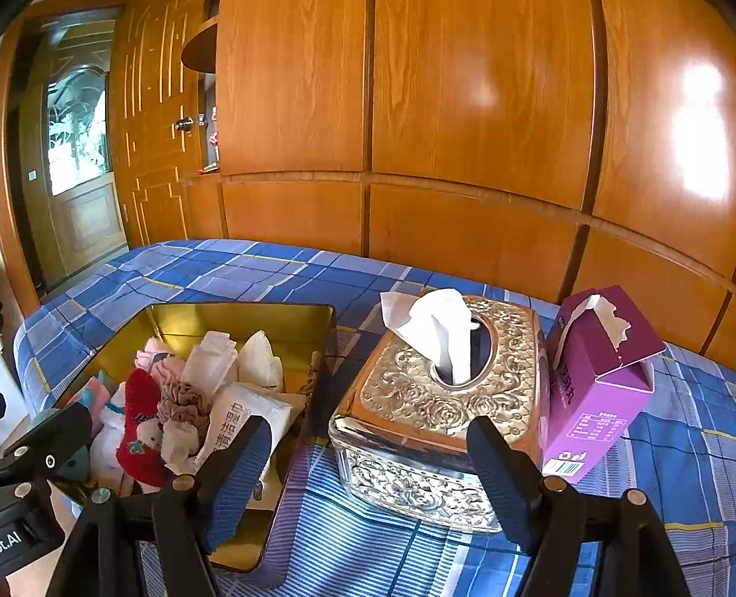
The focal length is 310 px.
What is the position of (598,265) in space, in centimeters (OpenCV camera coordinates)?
(38.9, -6.9, 42.6)

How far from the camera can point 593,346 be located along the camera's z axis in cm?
16.6

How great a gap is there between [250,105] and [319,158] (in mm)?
214

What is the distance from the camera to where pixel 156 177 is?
1.230 metres

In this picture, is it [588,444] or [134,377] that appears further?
[134,377]

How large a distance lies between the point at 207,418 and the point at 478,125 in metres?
0.511

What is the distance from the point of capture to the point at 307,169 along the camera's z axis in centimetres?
56.8

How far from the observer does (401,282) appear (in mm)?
497

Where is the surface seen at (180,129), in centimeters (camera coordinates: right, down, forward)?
(-80.9, -77.3, 105.2)

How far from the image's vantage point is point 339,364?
32.9 cm

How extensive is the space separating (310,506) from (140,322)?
327 mm

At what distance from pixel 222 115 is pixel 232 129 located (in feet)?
0.174

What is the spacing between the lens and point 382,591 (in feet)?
0.423

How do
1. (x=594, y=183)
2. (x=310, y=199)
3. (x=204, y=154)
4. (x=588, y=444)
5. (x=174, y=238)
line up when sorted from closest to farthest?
(x=588, y=444) < (x=594, y=183) < (x=310, y=199) < (x=204, y=154) < (x=174, y=238)

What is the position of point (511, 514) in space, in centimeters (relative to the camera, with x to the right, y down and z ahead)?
(3.9, 5.6, 6.2)

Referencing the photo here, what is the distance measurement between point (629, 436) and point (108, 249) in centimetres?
395.8

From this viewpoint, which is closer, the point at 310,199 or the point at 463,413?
the point at 463,413

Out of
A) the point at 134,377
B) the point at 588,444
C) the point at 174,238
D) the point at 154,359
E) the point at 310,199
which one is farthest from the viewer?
the point at 174,238

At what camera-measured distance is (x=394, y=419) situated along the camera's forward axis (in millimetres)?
149

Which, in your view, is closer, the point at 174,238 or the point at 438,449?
the point at 438,449

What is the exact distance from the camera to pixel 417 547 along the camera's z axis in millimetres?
158

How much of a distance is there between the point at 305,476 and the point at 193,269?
0.513 meters

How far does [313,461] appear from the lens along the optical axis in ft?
0.724
